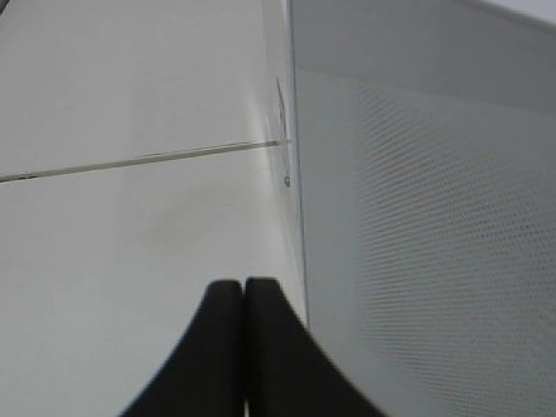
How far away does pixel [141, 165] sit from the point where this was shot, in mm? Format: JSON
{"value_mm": 578}
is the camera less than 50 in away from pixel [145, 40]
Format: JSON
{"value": true}
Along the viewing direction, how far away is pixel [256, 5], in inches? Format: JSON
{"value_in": 33.3}
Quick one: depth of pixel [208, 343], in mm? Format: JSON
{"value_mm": 93}
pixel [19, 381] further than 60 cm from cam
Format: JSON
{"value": false}
